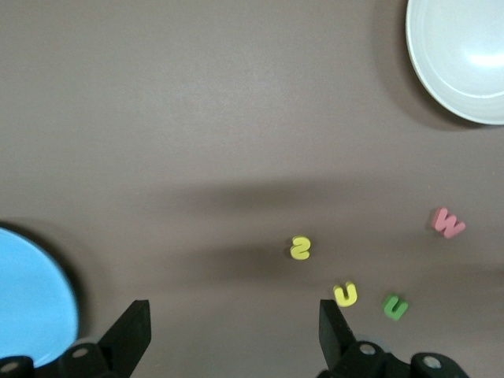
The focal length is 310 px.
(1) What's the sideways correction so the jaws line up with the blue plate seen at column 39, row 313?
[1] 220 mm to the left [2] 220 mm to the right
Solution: 1
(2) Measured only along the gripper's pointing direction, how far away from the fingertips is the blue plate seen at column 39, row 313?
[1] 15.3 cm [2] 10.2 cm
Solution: 1
